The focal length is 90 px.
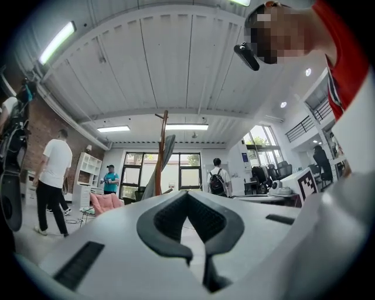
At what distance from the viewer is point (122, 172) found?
138.77 inches

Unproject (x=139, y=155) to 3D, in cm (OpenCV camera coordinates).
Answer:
(-231.5, 30.3, 399.7)

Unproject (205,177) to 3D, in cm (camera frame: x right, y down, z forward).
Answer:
(78.0, 117.2, 356.6)

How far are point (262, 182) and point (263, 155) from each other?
1782 millimetres

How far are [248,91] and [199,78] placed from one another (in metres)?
1.236

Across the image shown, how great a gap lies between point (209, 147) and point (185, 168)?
1457 millimetres

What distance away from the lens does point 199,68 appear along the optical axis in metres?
1.280

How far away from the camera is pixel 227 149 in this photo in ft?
13.332

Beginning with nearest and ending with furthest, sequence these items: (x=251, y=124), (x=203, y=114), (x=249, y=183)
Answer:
(x=203, y=114), (x=251, y=124), (x=249, y=183)

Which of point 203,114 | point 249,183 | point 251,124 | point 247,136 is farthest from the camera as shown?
point 247,136

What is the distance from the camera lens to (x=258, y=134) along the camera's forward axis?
450.7 centimetres

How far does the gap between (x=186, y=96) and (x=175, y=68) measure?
2.272ft

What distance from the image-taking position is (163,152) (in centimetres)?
59.9

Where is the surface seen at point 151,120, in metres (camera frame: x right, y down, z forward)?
(-1.097, -0.885, 2.575)

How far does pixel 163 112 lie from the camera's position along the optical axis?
2.077 meters

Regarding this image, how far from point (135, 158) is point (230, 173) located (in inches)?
174.14

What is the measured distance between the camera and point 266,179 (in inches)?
127.20

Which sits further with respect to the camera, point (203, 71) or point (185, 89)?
point (185, 89)

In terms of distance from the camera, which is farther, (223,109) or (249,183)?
(249,183)

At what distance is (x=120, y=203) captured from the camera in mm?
1237

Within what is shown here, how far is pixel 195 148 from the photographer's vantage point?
397.8 centimetres

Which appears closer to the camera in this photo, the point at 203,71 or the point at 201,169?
the point at 203,71

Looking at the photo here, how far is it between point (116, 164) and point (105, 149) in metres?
0.947
